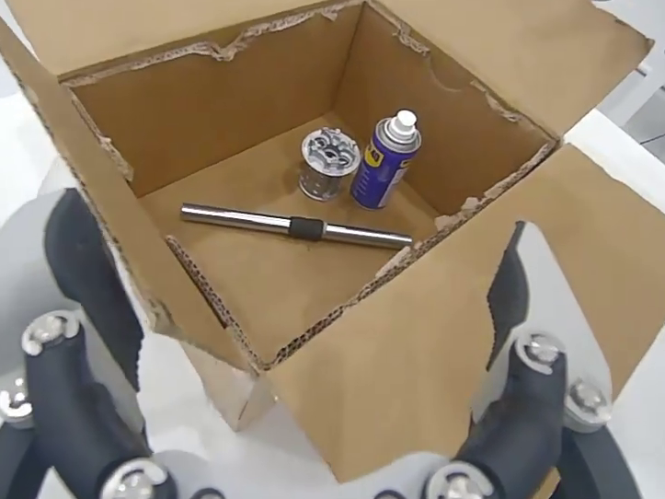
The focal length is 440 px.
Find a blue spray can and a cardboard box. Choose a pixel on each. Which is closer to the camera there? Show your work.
Blue spray can: pixel (395, 143), depth ≈ 39.5 cm
Cardboard box: pixel (187, 62), depth ≈ 35.3 cm
Comparison: 35.3 < 39.5
Answer: cardboard box
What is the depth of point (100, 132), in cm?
34.4
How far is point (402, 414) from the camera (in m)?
0.20
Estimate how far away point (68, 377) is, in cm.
7.5
